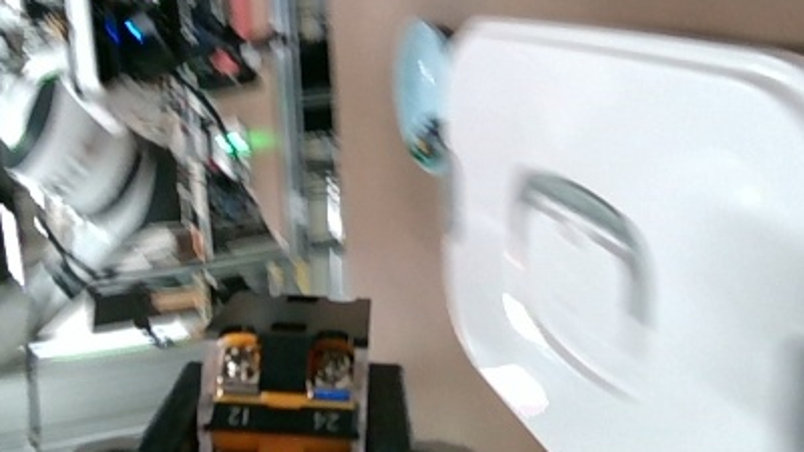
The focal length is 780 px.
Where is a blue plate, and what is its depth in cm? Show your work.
Pixel: (425, 45)
Opposite edges: (421, 23), (421, 165)
Span in pixels = 165 - 23 = 142 px
Physical span ≈ 17.5 cm
Distance = focal length * physical span / span in pixels = 780 * 17.5 / 142 = 96.1 cm
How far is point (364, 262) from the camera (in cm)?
137.4
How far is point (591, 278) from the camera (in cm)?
36.6
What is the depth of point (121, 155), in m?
0.623
